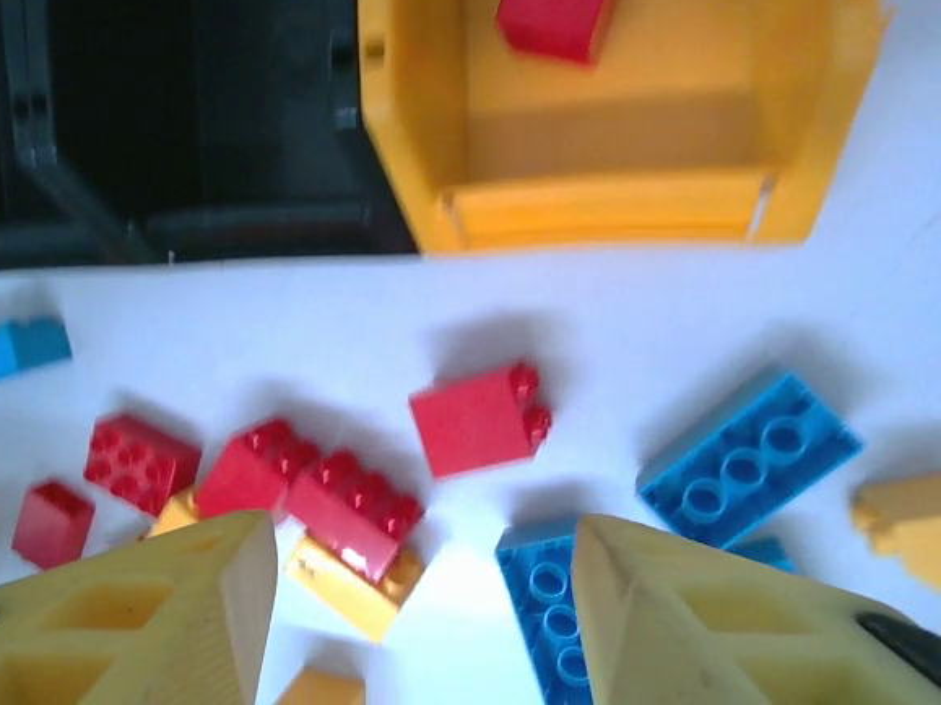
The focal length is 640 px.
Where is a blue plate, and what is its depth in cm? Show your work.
Pixel: (746, 452)
Edges: (665, 522), (823, 403)
Apparent size = √((823 − 665)² + (522 − 403)²) = 198 px
Actual size ≈ 6.3 cm
Depth = focal length × actual size / apparent size = 640 × 6.3 / 198 = 20.4 cm
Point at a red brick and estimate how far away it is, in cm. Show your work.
Pixel: (478, 418)
Edges: (470, 376), (496, 464)
Apparent size = √((496 − 470)² + (464 − 376)²) = 92 px
Actual size ≈ 3.2 cm
Depth = focal length × actual size / apparent size = 640 × 3.2 / 92 = 22.3 cm
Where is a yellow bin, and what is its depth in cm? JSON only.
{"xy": [600, 202], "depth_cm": 19.4}
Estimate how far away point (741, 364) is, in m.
0.223
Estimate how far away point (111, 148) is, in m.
0.239
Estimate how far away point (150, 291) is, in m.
0.302
